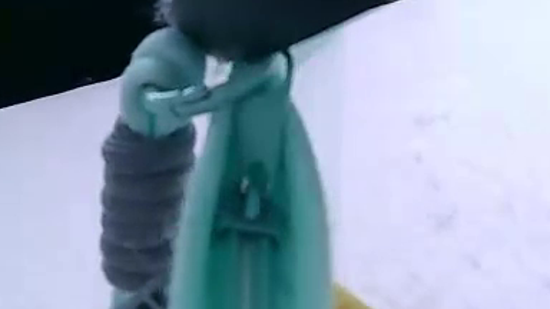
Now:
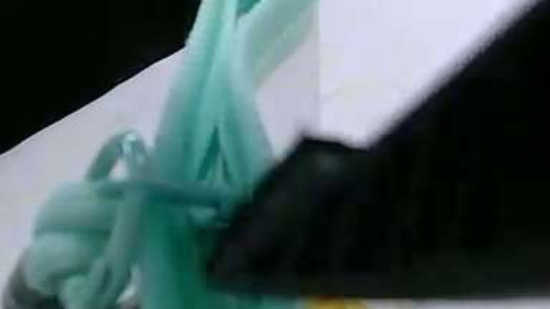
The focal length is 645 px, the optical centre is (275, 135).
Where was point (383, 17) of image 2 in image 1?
[503, 54]
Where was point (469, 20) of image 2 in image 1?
out of view
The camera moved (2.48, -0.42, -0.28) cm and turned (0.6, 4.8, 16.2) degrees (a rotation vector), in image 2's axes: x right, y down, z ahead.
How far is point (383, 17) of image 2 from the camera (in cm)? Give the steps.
Match in image 1: (503, 54)
Lens distortion: small
Corrected for the turn = (503, 54) rotated by (-0.6, -4.8, -16.2) degrees = (415, 11)
Parallax in x = 415 - 383 = 32 px
Pixels from centre = 415 - 275 = 140 px
Depth = (focal length * move right - pixels from centre * move ahead) / parallax = (645 * 2.48 - 140 * (-0.28)) / 32 = (1599.6 - (-39.2)) / 32 = 1638.8 / 32 = 51.2 cm
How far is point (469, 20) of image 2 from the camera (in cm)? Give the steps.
Match in image 1: out of view, so can't triangulate
Depth ≈ 48.4 cm
